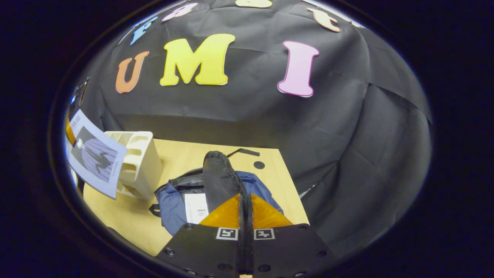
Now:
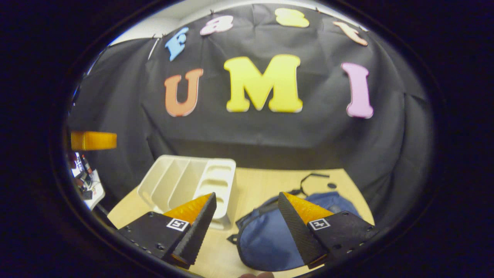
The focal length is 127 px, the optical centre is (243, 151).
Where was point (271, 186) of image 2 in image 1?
[196, 159]
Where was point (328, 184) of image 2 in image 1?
[255, 162]
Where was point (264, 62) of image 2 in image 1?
[199, 41]
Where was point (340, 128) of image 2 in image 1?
[269, 104]
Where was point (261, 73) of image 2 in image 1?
[193, 51]
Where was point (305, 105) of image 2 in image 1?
[231, 80]
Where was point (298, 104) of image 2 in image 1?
[223, 78]
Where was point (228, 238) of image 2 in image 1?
[150, 208]
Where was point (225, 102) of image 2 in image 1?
[159, 78]
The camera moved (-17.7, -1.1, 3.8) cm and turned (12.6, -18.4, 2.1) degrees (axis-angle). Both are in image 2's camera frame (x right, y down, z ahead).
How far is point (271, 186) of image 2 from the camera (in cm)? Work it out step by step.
In image 1: (196, 159)
Lens distortion: too large to triangulate
Estimated depth ≈ 57.4 cm
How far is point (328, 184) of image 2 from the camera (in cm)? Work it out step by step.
In image 1: (255, 162)
Lens distortion: too large to triangulate
Estimated depth ≈ 51.6 cm
